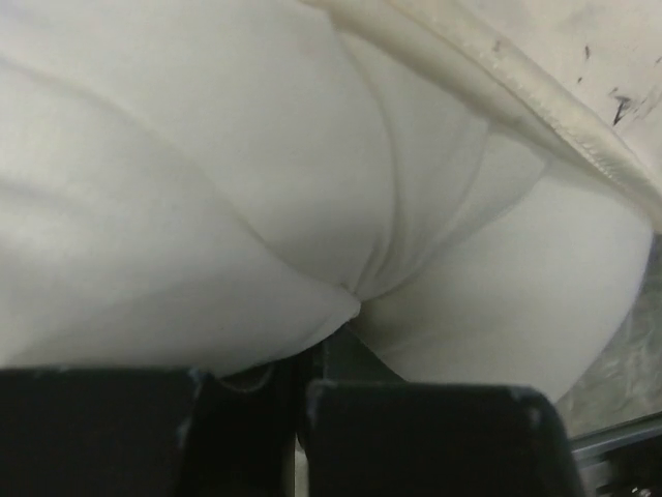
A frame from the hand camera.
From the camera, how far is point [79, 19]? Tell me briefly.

Estimated at 0.071 metres.

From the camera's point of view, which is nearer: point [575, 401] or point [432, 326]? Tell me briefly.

Going with point [432, 326].

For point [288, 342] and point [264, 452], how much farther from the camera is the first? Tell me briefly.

Just about 0.026 metres.

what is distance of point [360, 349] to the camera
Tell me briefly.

Roughly 0.091 metres.

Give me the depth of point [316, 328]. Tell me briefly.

Depth: 0.092 metres.

